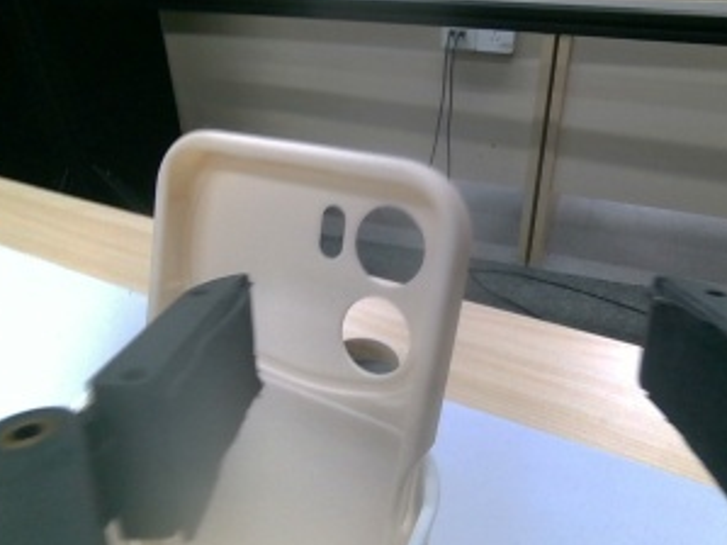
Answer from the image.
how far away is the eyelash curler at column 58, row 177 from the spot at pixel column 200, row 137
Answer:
I don't see the eyelash curler anywhere in the frame.
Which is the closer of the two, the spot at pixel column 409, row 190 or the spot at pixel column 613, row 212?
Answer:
the spot at pixel column 409, row 190
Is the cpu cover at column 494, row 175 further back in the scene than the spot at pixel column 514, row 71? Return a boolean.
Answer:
I don't see the cpu cover anywhere in the frame.
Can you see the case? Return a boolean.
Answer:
true
